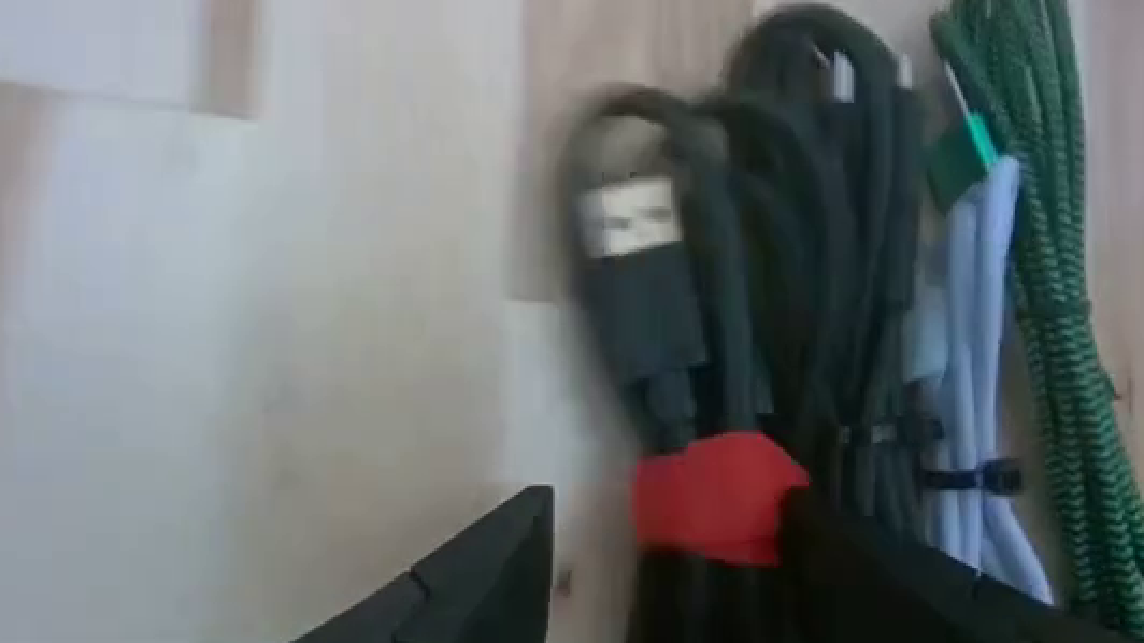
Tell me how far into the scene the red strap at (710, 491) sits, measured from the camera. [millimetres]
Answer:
Approximately 100 mm
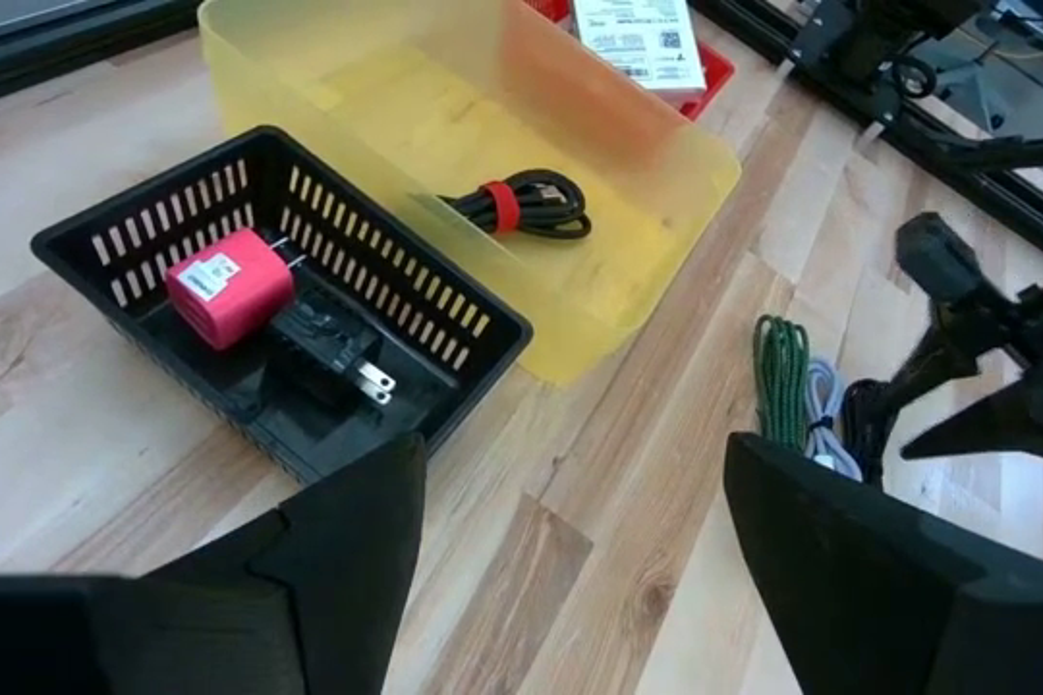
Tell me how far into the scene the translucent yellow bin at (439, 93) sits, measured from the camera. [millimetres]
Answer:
Approximately 419 mm
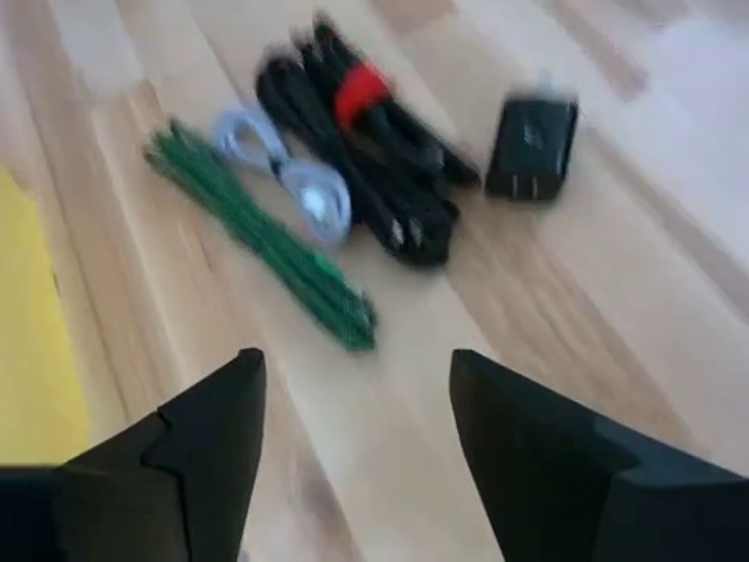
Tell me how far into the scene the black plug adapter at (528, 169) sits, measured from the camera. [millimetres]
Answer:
Approximately 209 mm
